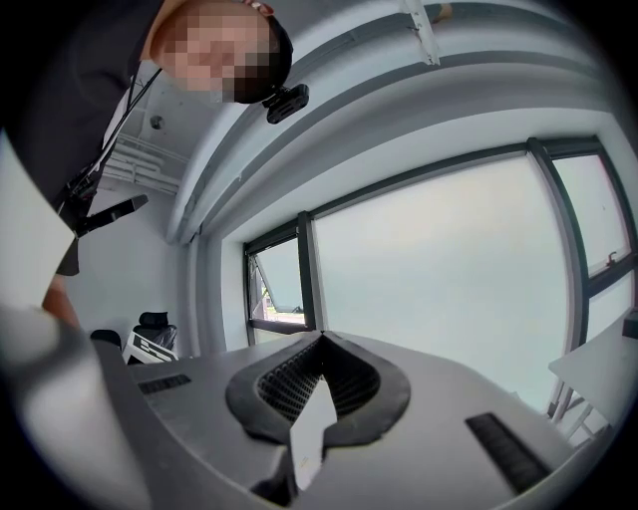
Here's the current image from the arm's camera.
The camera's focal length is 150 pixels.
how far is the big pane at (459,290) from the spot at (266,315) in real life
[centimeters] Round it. 173 cm
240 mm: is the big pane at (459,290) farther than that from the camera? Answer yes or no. yes
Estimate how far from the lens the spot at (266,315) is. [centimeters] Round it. 158 cm
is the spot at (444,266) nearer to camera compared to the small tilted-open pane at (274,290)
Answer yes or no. yes
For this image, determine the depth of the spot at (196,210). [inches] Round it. 45 in
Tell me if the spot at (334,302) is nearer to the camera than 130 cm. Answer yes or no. yes
